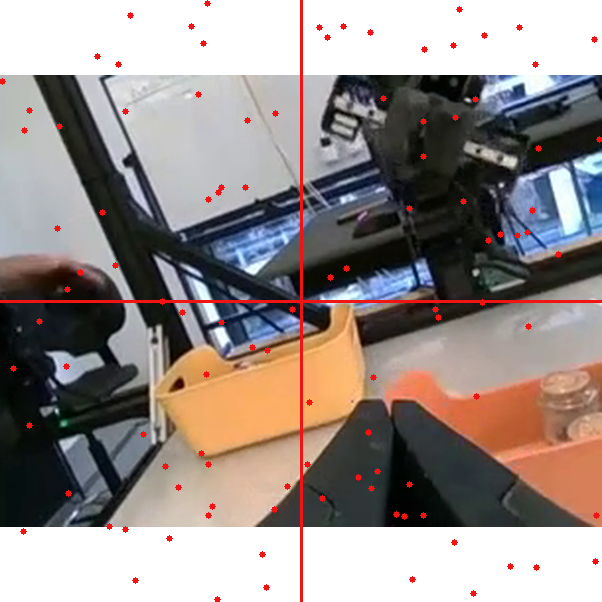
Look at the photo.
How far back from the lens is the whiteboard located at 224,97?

approximately 3.15 m

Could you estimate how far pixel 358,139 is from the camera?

approximately 0.59 m

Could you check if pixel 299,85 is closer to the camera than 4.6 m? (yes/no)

yes

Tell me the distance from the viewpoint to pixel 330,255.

approximately 1.12 m

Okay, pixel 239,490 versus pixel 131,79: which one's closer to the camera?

pixel 239,490

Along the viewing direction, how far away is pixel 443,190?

approximately 0.71 m

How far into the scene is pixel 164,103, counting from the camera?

approximately 3.18 m

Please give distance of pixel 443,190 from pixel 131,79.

approximately 2.79 m

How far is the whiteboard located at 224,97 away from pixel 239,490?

approximately 2.86 m

